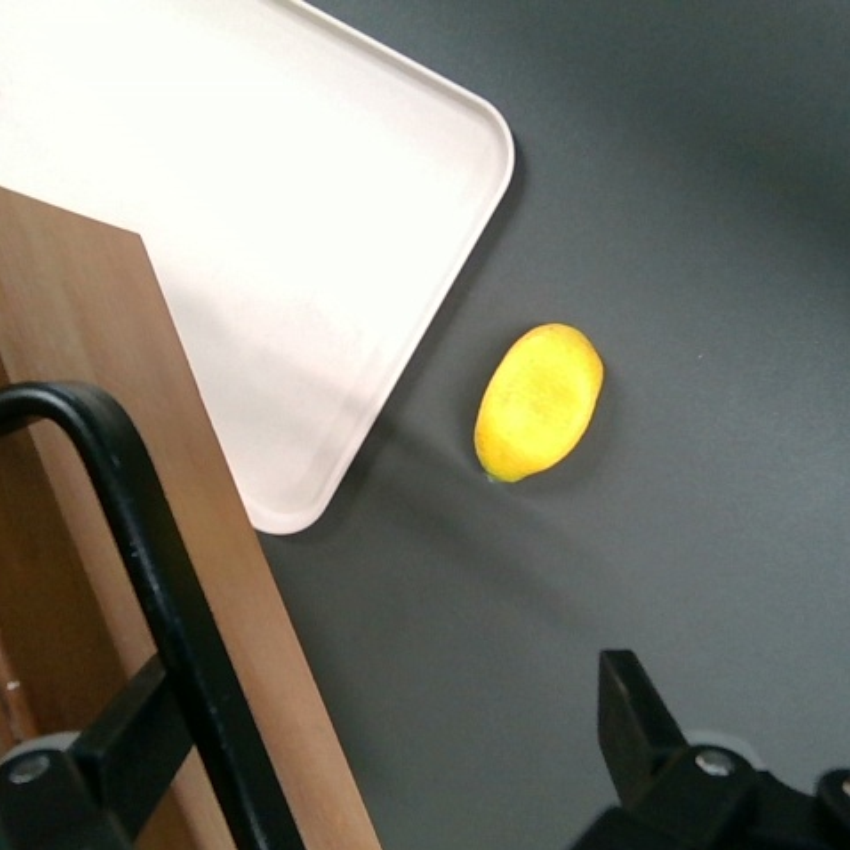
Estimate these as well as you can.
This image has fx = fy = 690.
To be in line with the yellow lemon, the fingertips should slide sixty-one millimetres to the right.
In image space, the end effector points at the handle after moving up.
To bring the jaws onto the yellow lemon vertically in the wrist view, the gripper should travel forty-one millimetres up.
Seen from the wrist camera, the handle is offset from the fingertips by forty-five millimetres to the left.
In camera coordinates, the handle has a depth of one hundred thirty millimetres.
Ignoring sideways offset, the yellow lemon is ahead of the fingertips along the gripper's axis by one hundred ninety-two millimetres.
